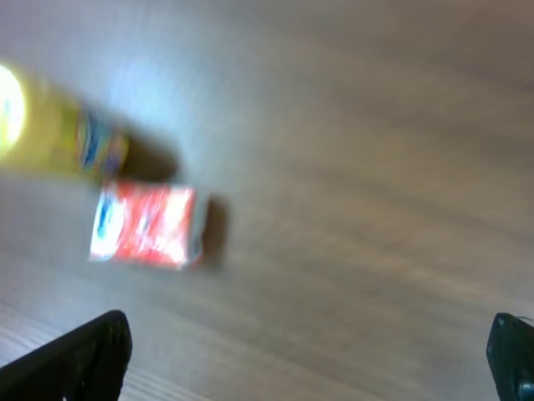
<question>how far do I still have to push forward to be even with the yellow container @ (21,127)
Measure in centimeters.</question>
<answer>11.5 centimeters.</answer>
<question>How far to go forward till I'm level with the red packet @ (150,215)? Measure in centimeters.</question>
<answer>14.1 centimeters.</answer>
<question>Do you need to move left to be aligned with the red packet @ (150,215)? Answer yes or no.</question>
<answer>Yes.</answer>
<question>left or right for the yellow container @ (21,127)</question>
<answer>Left.</answer>
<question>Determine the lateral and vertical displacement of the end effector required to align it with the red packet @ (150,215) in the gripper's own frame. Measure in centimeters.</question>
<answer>10.4 centimeters to the left, 4.2 centimeters down.</answer>
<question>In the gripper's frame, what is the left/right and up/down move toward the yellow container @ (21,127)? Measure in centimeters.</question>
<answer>15.1 centimeters to the left, 2.3 centimeters up.</answer>
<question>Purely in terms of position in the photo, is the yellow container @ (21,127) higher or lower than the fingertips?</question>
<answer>Higher.</answer>
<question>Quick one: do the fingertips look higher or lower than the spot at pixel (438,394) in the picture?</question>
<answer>Higher.</answer>
